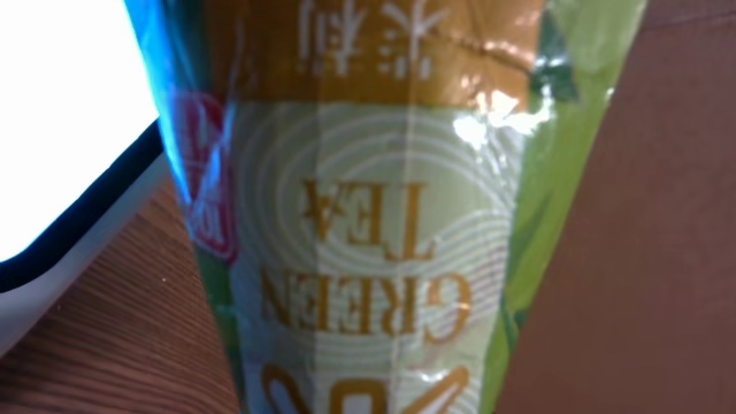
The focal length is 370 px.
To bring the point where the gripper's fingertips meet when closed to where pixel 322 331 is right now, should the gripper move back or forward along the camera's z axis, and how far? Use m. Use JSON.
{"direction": "back", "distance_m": 0.042}

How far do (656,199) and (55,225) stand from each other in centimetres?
25.0

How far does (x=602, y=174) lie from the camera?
193 millimetres

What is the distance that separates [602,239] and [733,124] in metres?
0.094

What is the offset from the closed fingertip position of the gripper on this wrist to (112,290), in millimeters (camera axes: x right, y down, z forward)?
(-107, 1, 63)

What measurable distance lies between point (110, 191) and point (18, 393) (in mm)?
99

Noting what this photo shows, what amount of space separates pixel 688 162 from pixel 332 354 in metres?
0.202

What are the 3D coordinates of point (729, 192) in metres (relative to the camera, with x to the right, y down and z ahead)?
(0.177, -0.006, 0.180)

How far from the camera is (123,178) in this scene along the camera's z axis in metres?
0.092

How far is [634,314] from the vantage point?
28.0cm

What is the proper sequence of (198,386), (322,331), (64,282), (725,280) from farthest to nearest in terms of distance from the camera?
(725,280), (198,386), (64,282), (322,331)

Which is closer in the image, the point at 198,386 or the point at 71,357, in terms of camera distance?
the point at 71,357

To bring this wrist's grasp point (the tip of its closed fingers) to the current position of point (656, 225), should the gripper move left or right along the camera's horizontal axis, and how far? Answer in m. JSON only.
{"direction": "right", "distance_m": 0.166}

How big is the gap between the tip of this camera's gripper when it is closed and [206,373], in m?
0.146

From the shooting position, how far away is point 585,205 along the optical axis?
0.697ft

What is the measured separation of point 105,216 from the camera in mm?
90

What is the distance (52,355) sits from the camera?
13.8 cm

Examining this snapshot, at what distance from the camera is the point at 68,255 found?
8.6cm

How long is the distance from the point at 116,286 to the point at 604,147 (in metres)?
0.233

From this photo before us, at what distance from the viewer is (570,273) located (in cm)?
26.6

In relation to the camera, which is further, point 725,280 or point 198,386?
point 725,280

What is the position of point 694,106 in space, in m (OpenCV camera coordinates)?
(0.137, -0.041, 0.153)

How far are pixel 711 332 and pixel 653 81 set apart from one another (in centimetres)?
23.2

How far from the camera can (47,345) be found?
0.137 m

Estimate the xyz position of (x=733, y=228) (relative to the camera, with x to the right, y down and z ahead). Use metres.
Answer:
(0.195, 0.012, 0.196)

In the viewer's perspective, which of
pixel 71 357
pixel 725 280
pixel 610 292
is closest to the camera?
pixel 71 357

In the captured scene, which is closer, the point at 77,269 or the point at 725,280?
the point at 77,269
